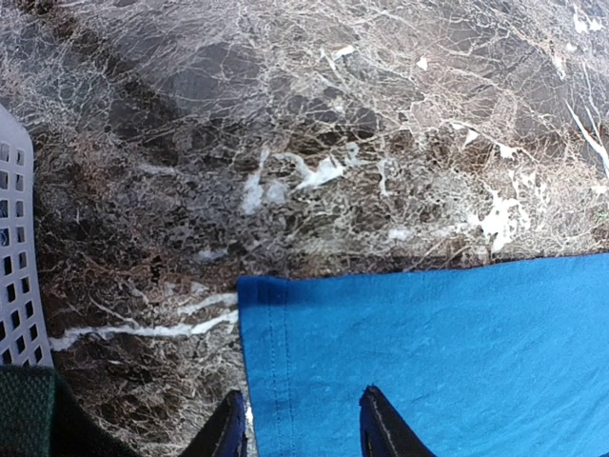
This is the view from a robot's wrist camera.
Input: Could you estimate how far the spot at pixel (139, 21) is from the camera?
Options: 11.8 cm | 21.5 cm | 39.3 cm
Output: 11.8 cm
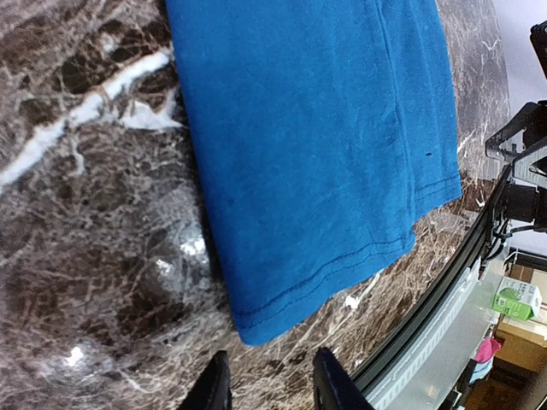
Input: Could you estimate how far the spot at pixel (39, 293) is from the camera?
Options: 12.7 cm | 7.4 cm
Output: 7.4 cm
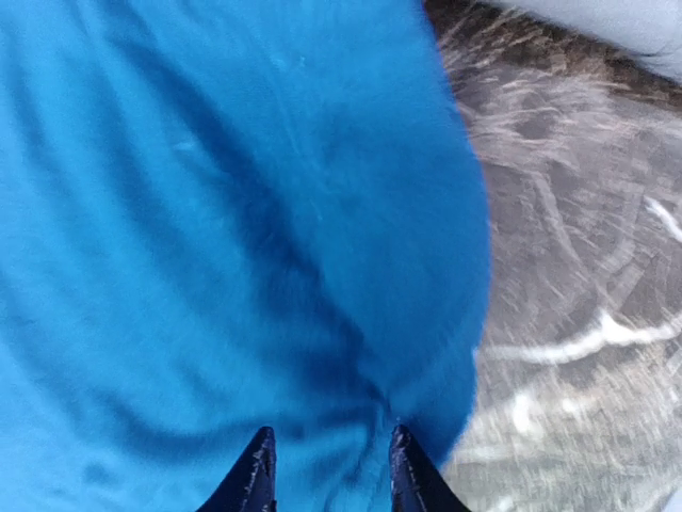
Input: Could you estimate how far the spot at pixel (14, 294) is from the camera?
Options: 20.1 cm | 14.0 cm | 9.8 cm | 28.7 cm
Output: 9.8 cm
